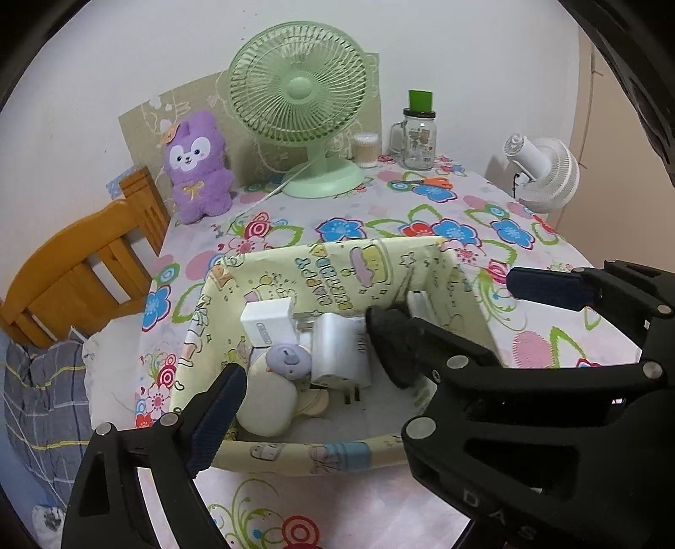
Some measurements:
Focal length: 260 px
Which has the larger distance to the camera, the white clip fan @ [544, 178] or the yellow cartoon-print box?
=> white clip fan
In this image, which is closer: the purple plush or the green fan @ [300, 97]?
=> green fan
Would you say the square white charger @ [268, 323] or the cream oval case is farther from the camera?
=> square white charger
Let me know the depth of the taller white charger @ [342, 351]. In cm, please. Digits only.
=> 19.9
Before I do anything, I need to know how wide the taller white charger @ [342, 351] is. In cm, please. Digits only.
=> 4.8
